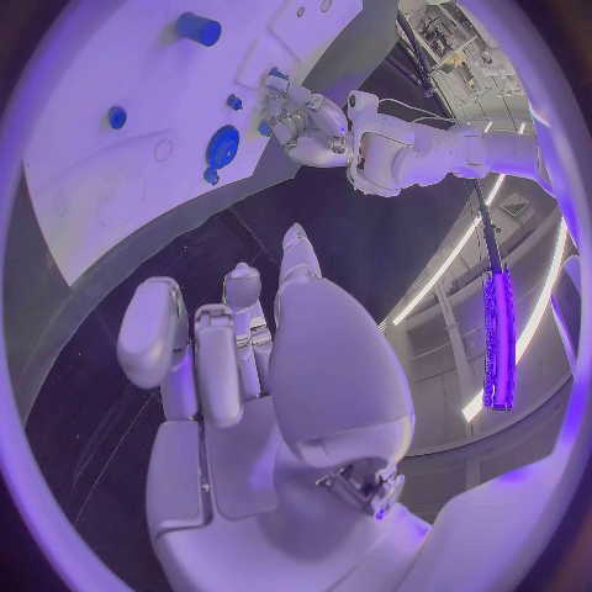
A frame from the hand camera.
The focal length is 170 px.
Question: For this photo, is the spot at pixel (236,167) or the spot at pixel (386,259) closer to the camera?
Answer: spot at pixel (236,167)

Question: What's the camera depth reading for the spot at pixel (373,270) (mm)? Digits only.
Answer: 1078

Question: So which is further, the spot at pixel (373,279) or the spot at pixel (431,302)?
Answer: spot at pixel (431,302)

